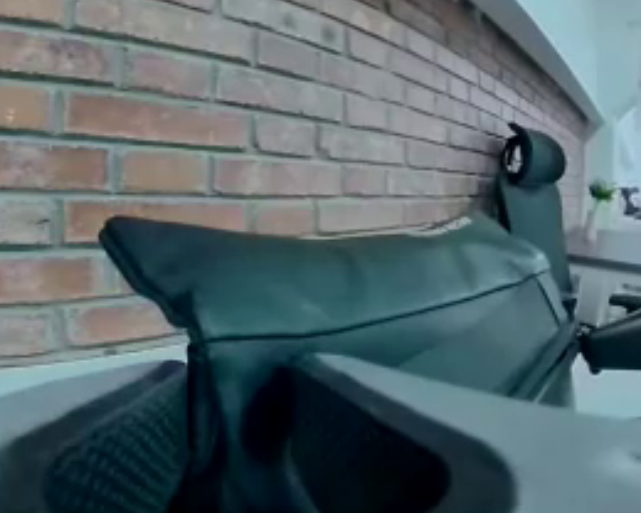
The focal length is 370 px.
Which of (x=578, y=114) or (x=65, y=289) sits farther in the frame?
(x=578, y=114)

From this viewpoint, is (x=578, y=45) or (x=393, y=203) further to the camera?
(x=578, y=45)

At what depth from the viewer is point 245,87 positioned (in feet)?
1.469

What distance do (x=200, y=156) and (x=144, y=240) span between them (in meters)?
0.351

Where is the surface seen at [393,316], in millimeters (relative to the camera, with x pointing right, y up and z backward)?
(28, -23, -146)

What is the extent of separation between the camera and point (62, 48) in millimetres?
283

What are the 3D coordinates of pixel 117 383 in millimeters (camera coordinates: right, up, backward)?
(-47, -32, -81)

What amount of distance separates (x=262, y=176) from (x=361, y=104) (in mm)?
243

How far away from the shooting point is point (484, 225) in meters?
0.255

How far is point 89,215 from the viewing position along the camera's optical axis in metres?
0.347

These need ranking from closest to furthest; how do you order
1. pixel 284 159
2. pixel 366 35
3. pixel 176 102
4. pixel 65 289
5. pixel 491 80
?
pixel 65 289 → pixel 176 102 → pixel 284 159 → pixel 366 35 → pixel 491 80

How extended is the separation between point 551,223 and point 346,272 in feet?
3.979

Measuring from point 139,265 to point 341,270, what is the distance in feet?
0.234

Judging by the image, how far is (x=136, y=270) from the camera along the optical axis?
10.2cm

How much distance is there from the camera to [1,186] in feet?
0.907

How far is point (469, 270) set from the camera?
192mm

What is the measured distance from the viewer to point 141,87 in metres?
0.354

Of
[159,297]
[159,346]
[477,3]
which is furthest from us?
[477,3]

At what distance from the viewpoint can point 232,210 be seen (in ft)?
1.559

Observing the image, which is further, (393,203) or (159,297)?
(393,203)

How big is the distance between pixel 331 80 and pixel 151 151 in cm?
32.1

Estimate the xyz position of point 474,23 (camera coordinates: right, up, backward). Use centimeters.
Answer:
(44.9, 61.1, -89.0)

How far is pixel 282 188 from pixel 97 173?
0.848 ft
